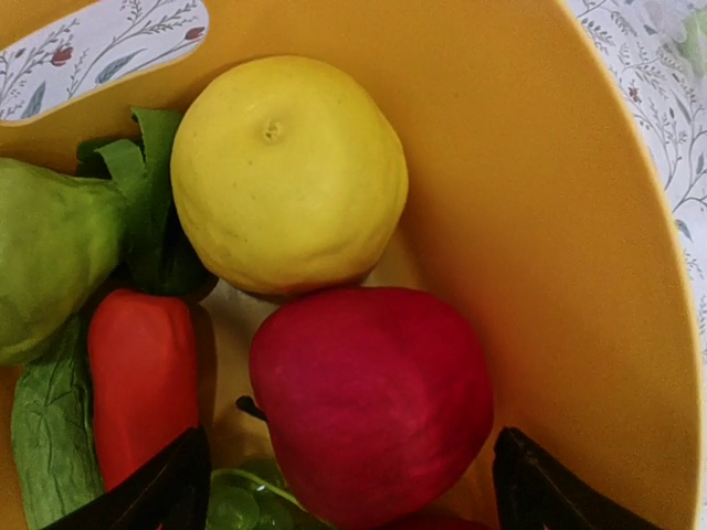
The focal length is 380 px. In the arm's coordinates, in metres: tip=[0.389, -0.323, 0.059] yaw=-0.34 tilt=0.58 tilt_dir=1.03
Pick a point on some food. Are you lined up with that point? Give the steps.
Food: pixel (140, 334)
Going straight down, the gripper lands at: (351, 451)
Error right in the image ~ -0.063 m
Error up in the image ~ 0.031 m
Image right, in the arm's axes = (cos(yaw), sin(yaw)) = (cos(-0.34), sin(-0.34)) = (0.943, -0.333)
Image up, in the arm's axes = (-sin(yaw), cos(yaw)) = (0.333, 0.943)
Move = error right * image right + error up * image up = -0.063 * (0.943, -0.333) + 0.031 * (0.333, 0.943) = (-0.049, 0.050) m
Target = tip + move = (0.389, -0.323) + (-0.049, 0.050) = (0.340, -0.273) m
Distance to move = sqrt((-0.049)**2 + 0.050**2) = 0.070 m
Lined up (within 0.02 m)? 0.070 >= 0.02, so no
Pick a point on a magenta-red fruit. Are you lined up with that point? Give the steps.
Magenta-red fruit: pixel (371, 383)
Going straight down, the gripper lands at: (351, 451)
Error right in the image ~ 0.003 m
Error up in the image ~ 0.022 m
Image right, in the arm's axes = (cos(yaw), sin(yaw)) = (cos(-0.34), sin(-0.34)) = (0.943, -0.333)
Image up, in the arm's axes = (-sin(yaw), cos(yaw)) = (0.333, 0.943)
Move = error right * image right + error up * image up = 0.003 * (0.943, -0.333) + 0.022 * (0.333, 0.943) = (0.010, 0.020) m
Target = tip + move = (0.389, -0.323) + (0.010, 0.020) = (0.399, -0.303) m
Distance to move = sqrt(0.010**2 + 0.020**2) = 0.022 m
Lined up (within 0.02 m)? 0.022 >= 0.02, so no
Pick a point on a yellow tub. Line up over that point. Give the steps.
Yellow tub: pixel (536, 225)
Going straight down, the gripper lands at: (351, 451)
Error right in the image ~ 0.036 m
Error up in the image ~ 0.056 m
Image right, in the arm's axes = (cos(yaw), sin(yaw)) = (cos(-0.34), sin(-0.34)) = (0.943, -0.333)
Image up, in the arm's axes = (-sin(yaw), cos(yaw)) = (0.333, 0.943)
Move = error right * image right + error up * image up = 0.036 * (0.943, -0.333) + 0.056 * (0.333, 0.943) = (0.053, 0.041) m
Target = tip + move = (0.389, -0.323) + (0.053, 0.041) = (0.442, -0.282) m
Distance to move = sqrt(0.053**2 + 0.041**2) = 0.067 m
Already lined up (within 0.02 m)? 0.067 >= 0.02, so no
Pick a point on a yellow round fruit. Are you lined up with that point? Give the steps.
Yellow round fruit: pixel (291, 170)
Going straight down, the gripper lands at: (351, 451)
Error right in the image ~ -0.016 m
Error up in the image ~ 0.072 m
Image right, in the arm's axes = (cos(yaw), sin(yaw)) = (cos(-0.34), sin(-0.34)) = (0.943, -0.333)
Image up, in the arm's axes = (-sin(yaw), cos(yaw)) = (0.333, 0.943)
Move = error right * image right + error up * image up = -0.016 * (0.943, -0.333) + 0.072 * (0.333, 0.943) = (0.009, 0.073) m
Target = tip + move = (0.389, -0.323) + (0.009, 0.073) = (0.398, -0.250) m
Distance to move = sqrt(0.009**2 + 0.073**2) = 0.074 m
Lined up (within 0.02 m)? 0.074 >= 0.02, so no
